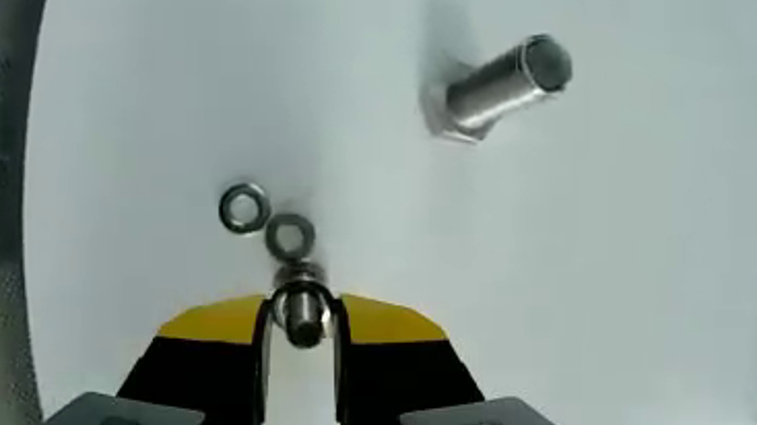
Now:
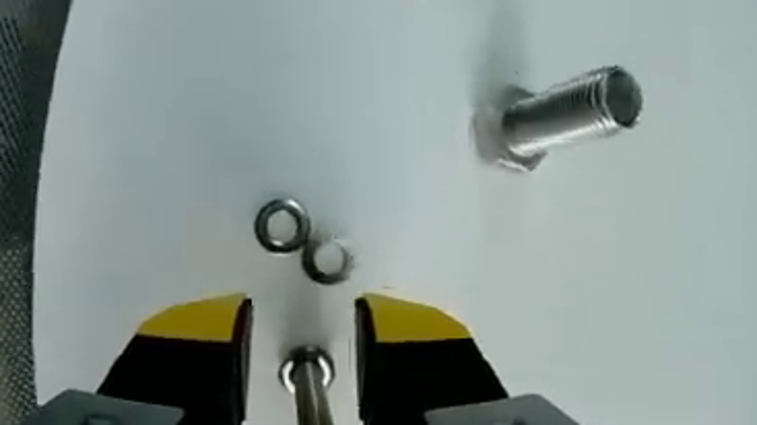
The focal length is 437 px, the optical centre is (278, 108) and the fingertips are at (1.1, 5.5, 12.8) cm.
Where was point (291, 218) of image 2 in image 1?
[252, 201]
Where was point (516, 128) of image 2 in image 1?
[461, 102]
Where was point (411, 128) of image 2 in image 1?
[359, 110]
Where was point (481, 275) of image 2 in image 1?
[437, 249]
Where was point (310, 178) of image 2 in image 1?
[269, 163]
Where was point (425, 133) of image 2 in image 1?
[373, 113]
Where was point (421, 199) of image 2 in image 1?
[374, 176]
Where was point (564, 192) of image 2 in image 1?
[518, 162]
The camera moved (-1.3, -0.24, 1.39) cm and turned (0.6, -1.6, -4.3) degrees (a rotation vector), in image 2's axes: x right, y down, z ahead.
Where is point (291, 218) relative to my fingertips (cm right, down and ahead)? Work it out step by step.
In image 1: (252, 201)
Lens distortion: small
With the camera's turn undone = (252, 201) rotated by (-0.6, 1.6, 4.3) degrees = (257, 204)
Parallax in x = 257 - 291 = -34 px
Pixels from centre = 257 - 278 = -21 px
Depth = (focal length * move right - pixels from centre * move ahead) / parallax = (437 * (-1.3) - (-21) * 1.39) / (-34) = (-568.1 - (-29.19)) / (-34) = -538.91 / (-34) = 15.9 cm
Right of the camera = (x - centre x) * depth / focal length = (291 - 278) * 15.9 / 437 = 0.5 cm
Down from the camera = (y - centre y) * depth / focal length = (218 - 108) * 15.9 / 437 = 4.0 cm
Offset = (right, down, depth) - fingertips = (0.5, 4.0, 15.9) - (1.1, 5.5, 12.8) = (-0.6, -1.5, 3.1) cm
Between the fingers? no
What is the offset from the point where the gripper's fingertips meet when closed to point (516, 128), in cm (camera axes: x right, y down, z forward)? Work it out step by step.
In image 1: (461, 102)
Lens distortion: too large to triangulate
Estimated depth ≈ 14.4 cm
Right of the camera ≈ 8.8 cm
Down from the camera ≈ 0.7 cm
Offset = (right, down, depth) - fingertips = (8.8, 0.7, 14.4) - (1.1, 5.5, 12.8) = (7.7, -4.8, 1.6) cm
Between the fingers? no
